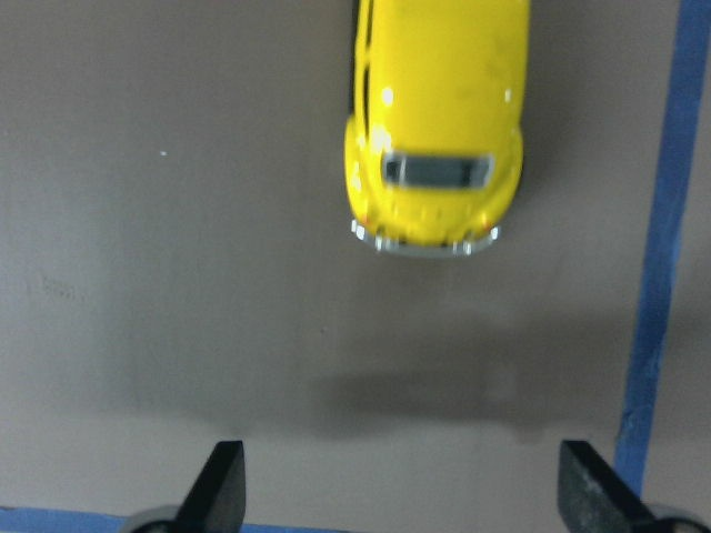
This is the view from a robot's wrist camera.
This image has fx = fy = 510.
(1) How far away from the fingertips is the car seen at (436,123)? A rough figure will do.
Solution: around 101 mm
